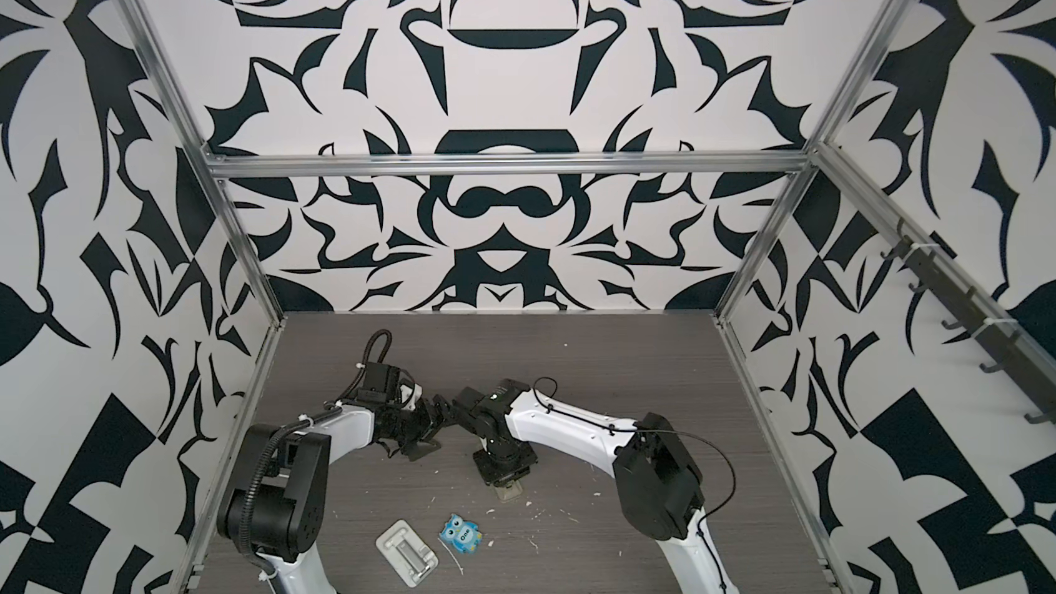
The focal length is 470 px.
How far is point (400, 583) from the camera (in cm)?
81.8
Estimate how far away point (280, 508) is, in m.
0.49
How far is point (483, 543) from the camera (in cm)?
86.0
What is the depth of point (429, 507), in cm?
90.5
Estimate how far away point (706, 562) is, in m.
0.60
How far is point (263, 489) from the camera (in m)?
0.51
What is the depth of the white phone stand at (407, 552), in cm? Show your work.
Physical size: about 12.0 cm
Edge pixels: (386, 527), (428, 576)
Size in the image = sqrt((428 - 386)^2 + (576 - 527)^2) = 65 px
Distance = focal length * physical size / size in the image = 470 * 12.0 / 65 = 86.8 cm
